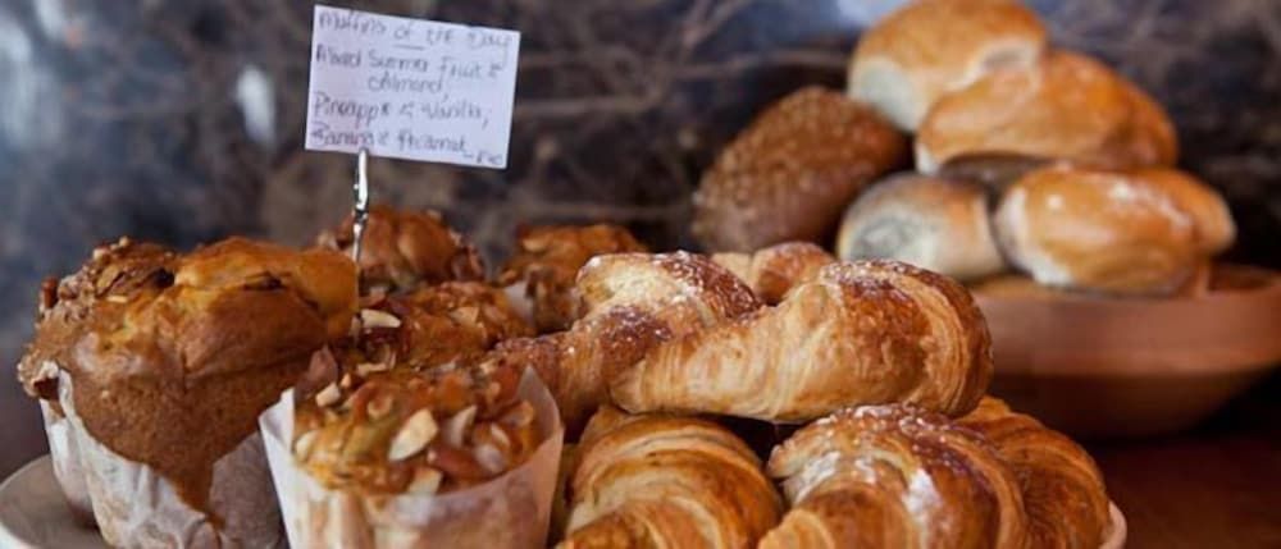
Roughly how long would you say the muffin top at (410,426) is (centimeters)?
~6.6 centimeters.
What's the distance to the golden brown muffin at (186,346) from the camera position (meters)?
~0.691 meters.
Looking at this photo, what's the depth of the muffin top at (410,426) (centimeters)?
~65.1 centimeters.
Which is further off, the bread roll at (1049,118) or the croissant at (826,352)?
The bread roll.
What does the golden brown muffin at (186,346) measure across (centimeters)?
~10.0 centimeters.
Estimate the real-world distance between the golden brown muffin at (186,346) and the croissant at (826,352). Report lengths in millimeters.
~188 millimeters.
